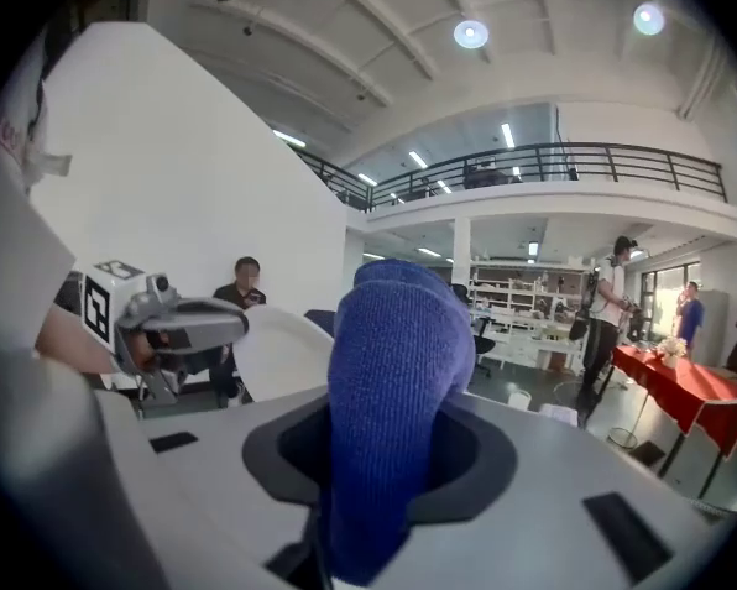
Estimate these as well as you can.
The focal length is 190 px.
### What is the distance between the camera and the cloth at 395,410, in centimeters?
The camera is separated from the cloth at 395,410 by 7.3 cm.

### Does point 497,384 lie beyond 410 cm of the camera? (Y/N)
N.

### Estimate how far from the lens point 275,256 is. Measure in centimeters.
From the lens, point 275,256 is about 175.8 cm away.

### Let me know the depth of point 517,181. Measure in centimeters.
The depth of point 517,181 is 247.7 cm.

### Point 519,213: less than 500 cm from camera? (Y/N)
Y.

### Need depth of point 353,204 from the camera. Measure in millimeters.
Point 353,204 lies at roughly 4658 mm from the camera.

